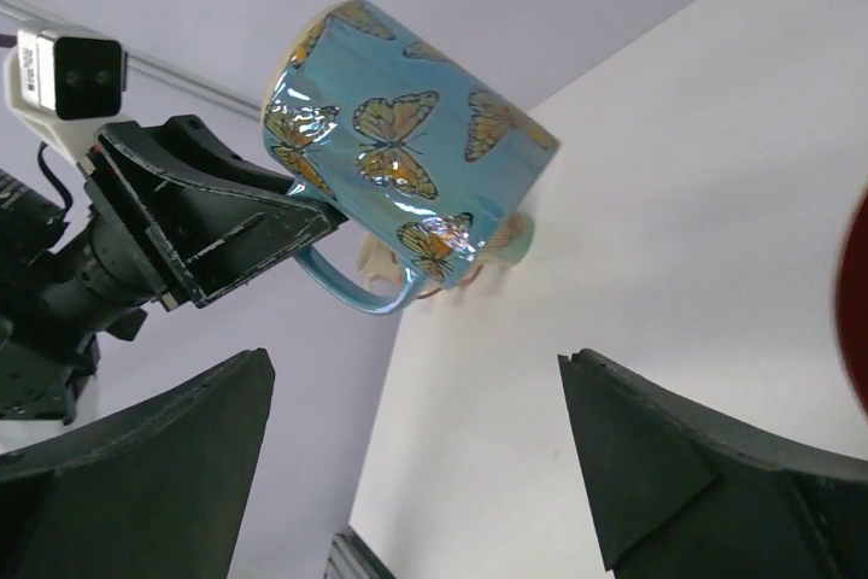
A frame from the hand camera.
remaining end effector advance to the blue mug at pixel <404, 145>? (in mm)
Along where the gripper points, the separation between its tips and the blue mug at pixel <404, 145> is 94 millimeters.
